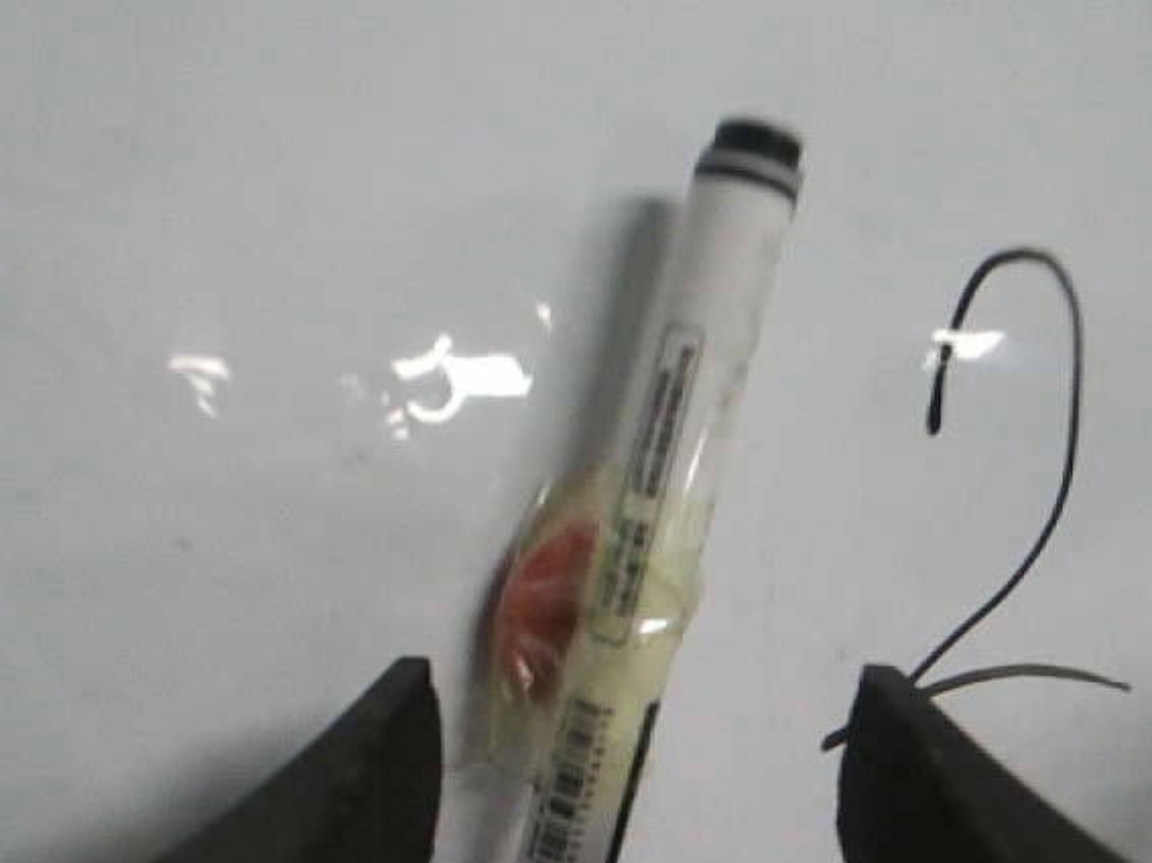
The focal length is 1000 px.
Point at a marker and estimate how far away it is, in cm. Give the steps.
Location: (697, 346)
Edges: (599, 538), (697, 563)
Apparent size = √((697 − 599)² + (563 − 538)²) = 101 px
Physical size ≈ 1.5 cm
Distance from the camera = focal length × physical size ÷ apparent size = 1000 × 1.5 ÷ 101 = 14.9 cm
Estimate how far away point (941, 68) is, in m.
0.178
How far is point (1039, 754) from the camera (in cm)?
22.8
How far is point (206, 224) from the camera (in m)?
0.127
